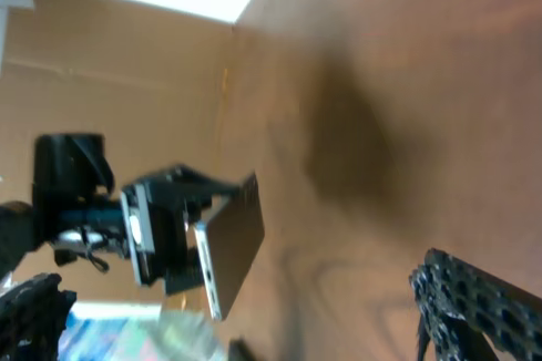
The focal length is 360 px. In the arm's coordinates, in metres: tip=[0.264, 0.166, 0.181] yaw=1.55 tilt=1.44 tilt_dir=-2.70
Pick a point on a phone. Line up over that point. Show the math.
Phone: at (234, 244)
Going straight down, the gripper lands: right of the picture
Error right in the picture ≈ -0.173 m
Error up in the picture ≈ 0.098 m
Picture right, in the arm's axes = (cos(yaw), sin(yaw)) = (cos(1.55), sin(1.55)) = (0.021, 1.000)
Picture up, in the arm's axes = (-sin(yaw), cos(yaw)) = (-1.000, 0.021)
Move = error right × picture right + error up × picture up = -0.173 × (0.021, 1.000) + 0.098 × (-1.000, 0.021) = (-0.102, -0.171) m
Target = tip + move = (0.264, 0.166) + (-0.102, -0.171) = (0.162, -0.005) m
Distance to move = √((-0.102)² + (-0.171)²) = 0.199 m
Lined up to begin with (within 0.02 m)? 0.199 ≥ 0.02, so no
